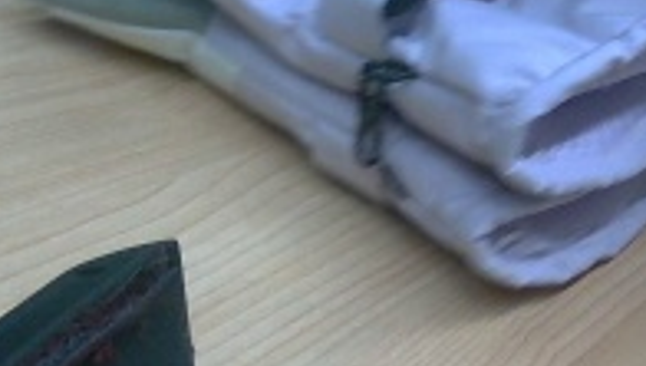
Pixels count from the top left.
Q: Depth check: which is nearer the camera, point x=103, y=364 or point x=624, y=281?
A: point x=103, y=364
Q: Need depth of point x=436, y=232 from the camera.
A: about 17.8 centimetres
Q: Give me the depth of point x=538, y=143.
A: about 15.6 centimetres
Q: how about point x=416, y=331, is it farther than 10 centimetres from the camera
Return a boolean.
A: true
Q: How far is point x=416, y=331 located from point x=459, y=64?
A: about 6.3 centimetres
